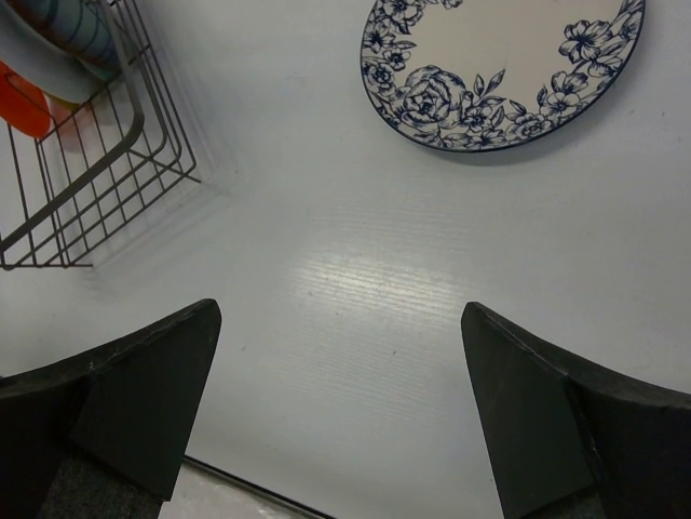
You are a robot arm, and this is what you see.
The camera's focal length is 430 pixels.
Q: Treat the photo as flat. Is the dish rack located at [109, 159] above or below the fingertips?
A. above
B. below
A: A.
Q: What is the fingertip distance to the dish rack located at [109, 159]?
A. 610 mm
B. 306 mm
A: B.
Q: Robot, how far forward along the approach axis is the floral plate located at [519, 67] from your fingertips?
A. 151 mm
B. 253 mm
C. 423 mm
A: B.
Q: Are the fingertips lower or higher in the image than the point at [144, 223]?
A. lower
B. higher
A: A.
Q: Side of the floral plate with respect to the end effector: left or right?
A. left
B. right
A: B.
